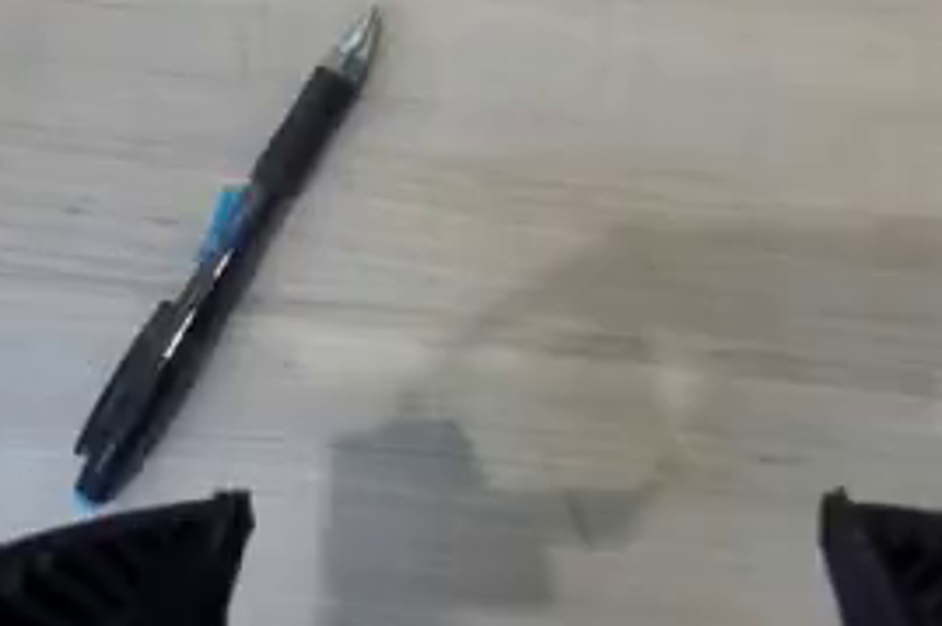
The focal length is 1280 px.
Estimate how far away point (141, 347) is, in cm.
33.3
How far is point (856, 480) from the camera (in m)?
0.334
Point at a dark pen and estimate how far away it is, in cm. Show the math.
Location: (152, 379)
Opposite edges: (82, 498), (373, 12)
Size in the image = √((373 − 82)² + (498 − 12)²) = 566 px
Real size ≈ 14.7 cm
Distance = focal length × real size ÷ size in the image = 1280 × 14.7 ÷ 566 = 33.2 cm
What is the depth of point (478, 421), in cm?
33.6
